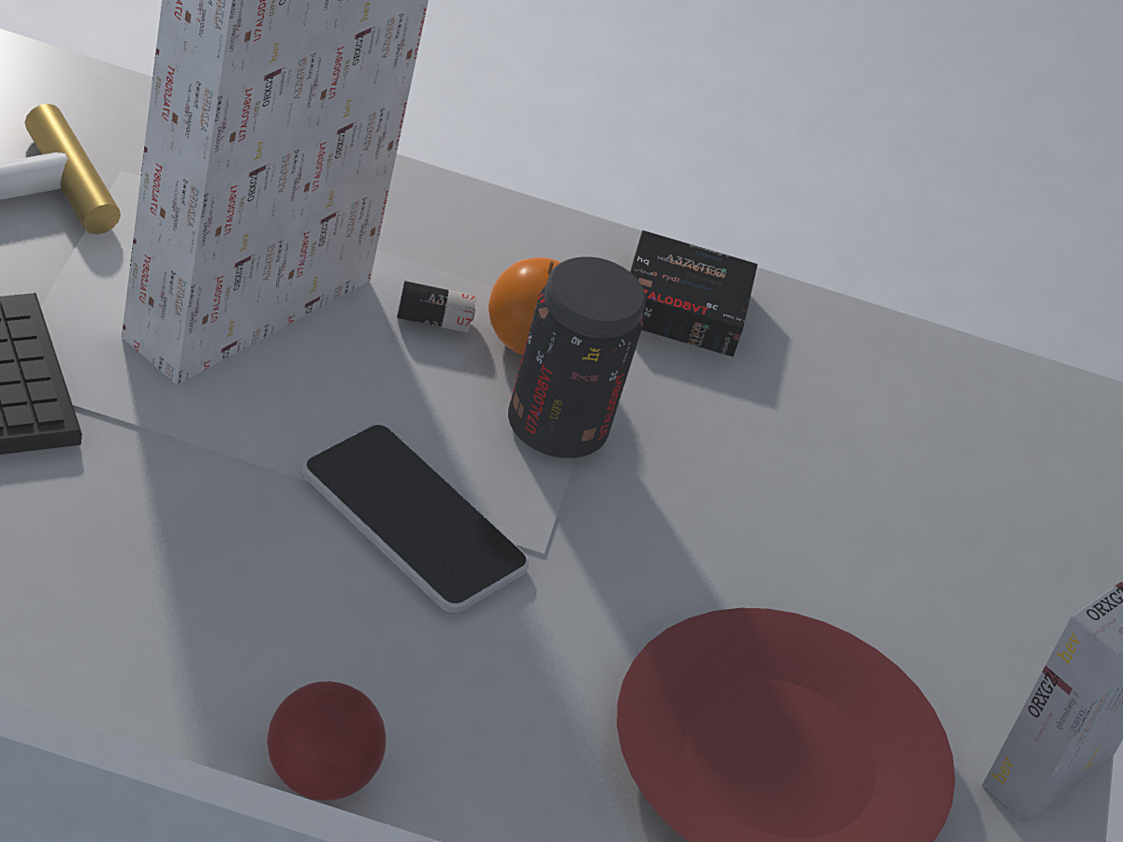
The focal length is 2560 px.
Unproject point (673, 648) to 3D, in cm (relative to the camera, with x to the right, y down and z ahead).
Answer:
(6.9, 14.0, 157.0)

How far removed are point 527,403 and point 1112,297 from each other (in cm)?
147.0

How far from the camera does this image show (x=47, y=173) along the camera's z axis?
1.747 m

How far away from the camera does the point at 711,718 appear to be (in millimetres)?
1553

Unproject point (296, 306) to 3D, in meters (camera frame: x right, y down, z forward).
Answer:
(-0.177, -0.077, 1.714)

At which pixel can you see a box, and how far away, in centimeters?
(1066, 713), 148.6 centimeters

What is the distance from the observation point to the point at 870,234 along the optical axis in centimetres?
295.8

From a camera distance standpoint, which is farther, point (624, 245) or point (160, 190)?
point (624, 245)

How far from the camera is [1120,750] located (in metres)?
2.472

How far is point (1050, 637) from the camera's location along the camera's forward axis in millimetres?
1666

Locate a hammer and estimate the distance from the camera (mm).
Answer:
[60, 171], 1752 mm

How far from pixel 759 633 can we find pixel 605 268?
252 mm

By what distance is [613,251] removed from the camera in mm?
1849

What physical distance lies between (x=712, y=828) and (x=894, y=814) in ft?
0.381

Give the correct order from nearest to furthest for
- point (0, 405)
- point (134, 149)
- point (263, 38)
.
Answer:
point (263, 38) < point (0, 405) < point (134, 149)

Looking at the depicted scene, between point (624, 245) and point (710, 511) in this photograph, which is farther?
point (624, 245)

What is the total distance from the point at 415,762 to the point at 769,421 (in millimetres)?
404

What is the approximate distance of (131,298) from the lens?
65.04 inches

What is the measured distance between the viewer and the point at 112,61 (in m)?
2.895
